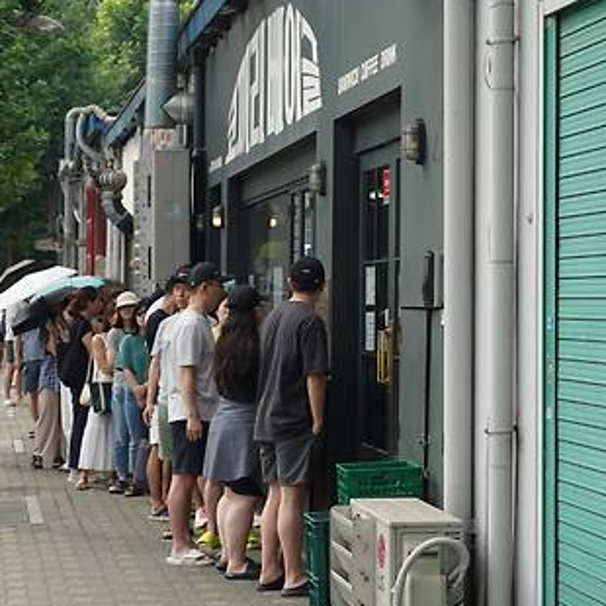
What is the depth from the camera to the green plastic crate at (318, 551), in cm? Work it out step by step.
Edges: (316, 511), (316, 584)
Actual size parallel to the image plane ≈ 39.3 cm
Size in the image = 584 - 511 = 73 px
Focal length ≈ 1700 px
Distance = focal length * actual size / size in the image = 1700 * 39.3 / 73 = 915.2 cm
